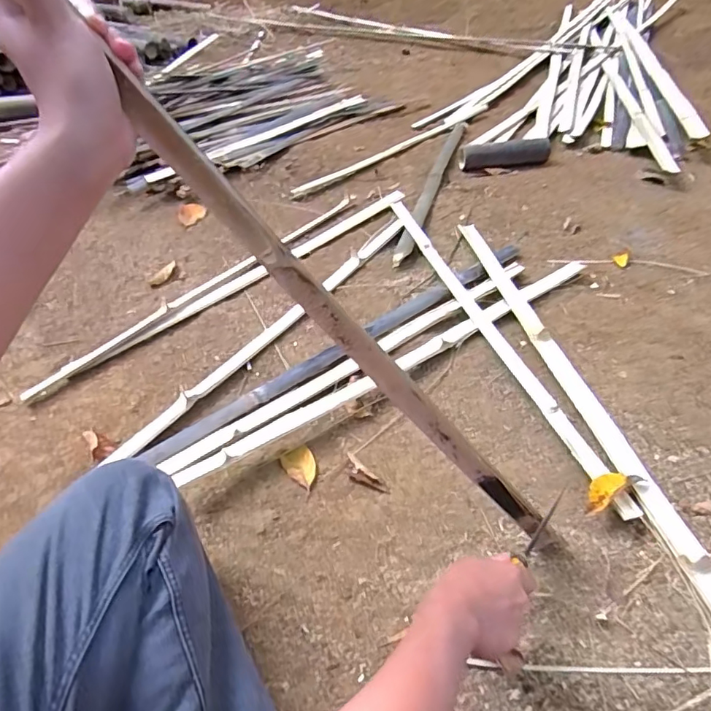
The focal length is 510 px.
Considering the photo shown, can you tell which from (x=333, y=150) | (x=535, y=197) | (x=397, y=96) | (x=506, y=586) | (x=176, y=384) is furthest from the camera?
(x=397, y=96)

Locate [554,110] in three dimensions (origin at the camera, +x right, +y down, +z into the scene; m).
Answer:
(0.734, -0.904, 1.873)

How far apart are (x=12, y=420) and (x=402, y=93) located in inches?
77.21

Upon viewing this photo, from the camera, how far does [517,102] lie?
2001mm

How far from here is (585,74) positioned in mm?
2192

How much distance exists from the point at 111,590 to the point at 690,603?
0.627 meters

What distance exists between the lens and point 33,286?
13.63 inches

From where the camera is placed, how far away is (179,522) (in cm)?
54.2

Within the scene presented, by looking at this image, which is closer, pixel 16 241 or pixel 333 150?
pixel 16 241

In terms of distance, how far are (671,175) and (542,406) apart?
1044mm

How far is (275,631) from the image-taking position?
1.997 ft

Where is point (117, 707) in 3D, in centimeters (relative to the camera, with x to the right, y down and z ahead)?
(-20.2, 30.0, 43.2)

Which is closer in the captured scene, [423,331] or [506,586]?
[506,586]

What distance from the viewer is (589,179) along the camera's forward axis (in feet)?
4.778

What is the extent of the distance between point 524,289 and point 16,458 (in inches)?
38.58

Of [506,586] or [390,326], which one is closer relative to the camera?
[506,586]

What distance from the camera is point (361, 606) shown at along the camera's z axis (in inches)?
24.50

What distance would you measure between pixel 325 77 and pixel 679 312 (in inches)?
68.19

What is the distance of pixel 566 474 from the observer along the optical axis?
0.724 metres

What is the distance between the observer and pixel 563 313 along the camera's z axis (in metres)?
1.010

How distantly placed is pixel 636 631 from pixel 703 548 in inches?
5.18

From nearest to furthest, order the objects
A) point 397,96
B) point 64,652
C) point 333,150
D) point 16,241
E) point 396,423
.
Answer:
point 16,241
point 64,652
point 396,423
point 333,150
point 397,96

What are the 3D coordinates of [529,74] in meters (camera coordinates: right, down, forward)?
(0.778, -1.254, 2.268)
